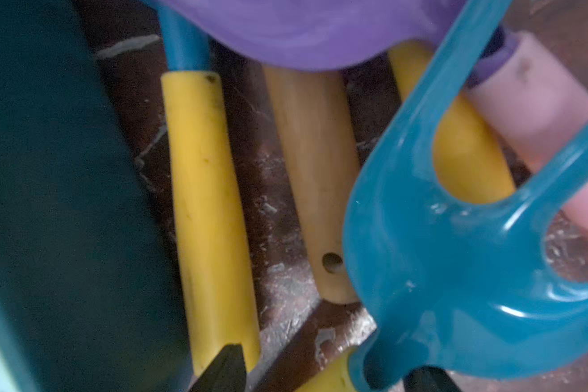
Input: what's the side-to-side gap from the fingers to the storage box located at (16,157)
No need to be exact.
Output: left by 7 cm
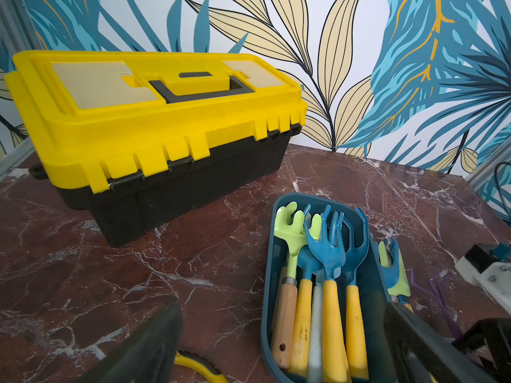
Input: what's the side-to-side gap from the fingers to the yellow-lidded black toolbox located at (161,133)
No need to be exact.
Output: left by 13 cm
